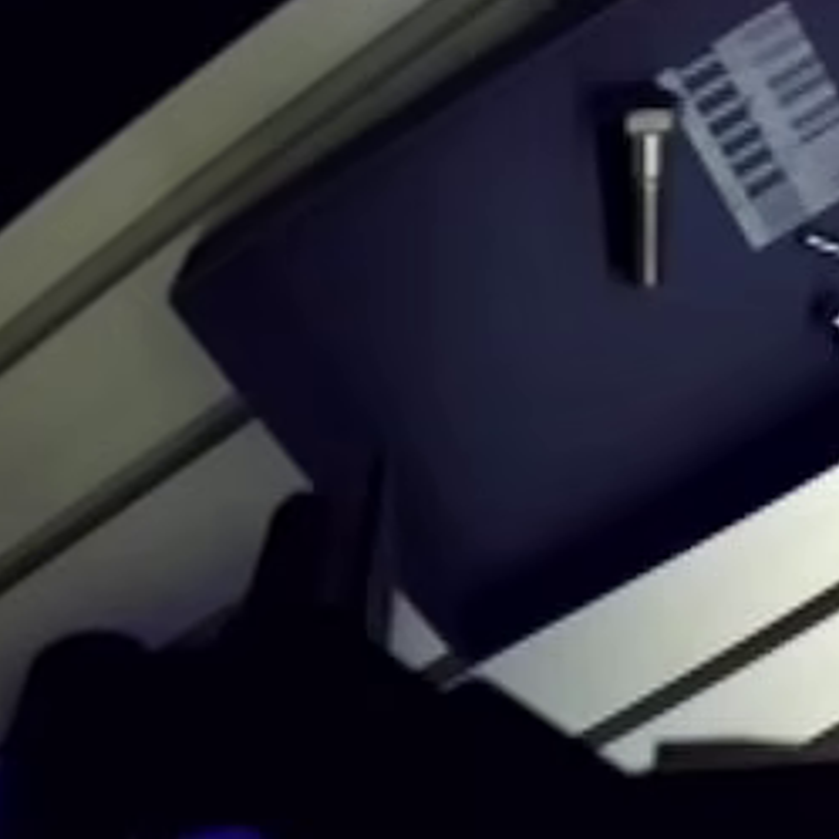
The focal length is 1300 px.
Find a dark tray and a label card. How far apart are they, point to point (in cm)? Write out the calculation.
Dark tray: pixel (406, 412), depth ≈ 32.5 cm
Label card: pixel (776, 119), depth ≈ 29.6 cm
Difference in the image plane ≈ 11.3 cm
Depth difference = 32.5 - 29.6 = 2.9 cm
Distance = sqrt(difference in the image plane^2 + depth difference^2) = sqrt(11.3^2 + 2.9^2) = 11.7 cm
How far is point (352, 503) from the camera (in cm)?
15.0
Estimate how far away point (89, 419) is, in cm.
32.9
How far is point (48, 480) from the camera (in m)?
0.34
